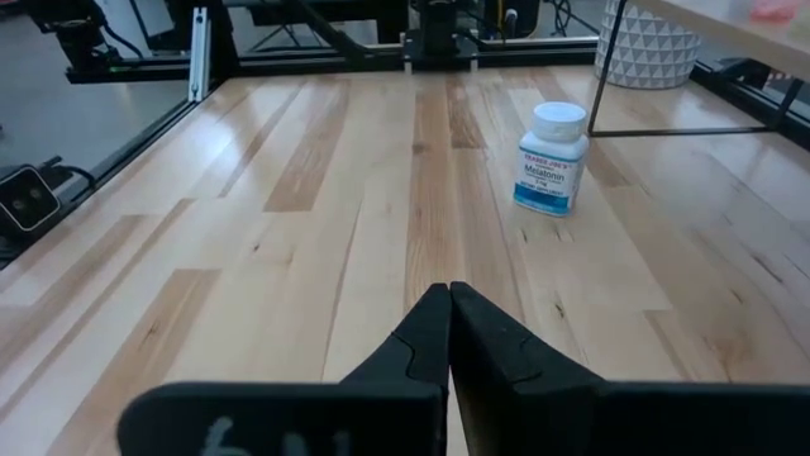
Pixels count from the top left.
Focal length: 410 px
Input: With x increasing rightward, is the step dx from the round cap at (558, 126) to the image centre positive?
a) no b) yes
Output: a
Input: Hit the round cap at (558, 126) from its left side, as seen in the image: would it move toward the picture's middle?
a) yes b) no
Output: b
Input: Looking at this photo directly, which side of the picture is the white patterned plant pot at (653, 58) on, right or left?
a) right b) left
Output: a
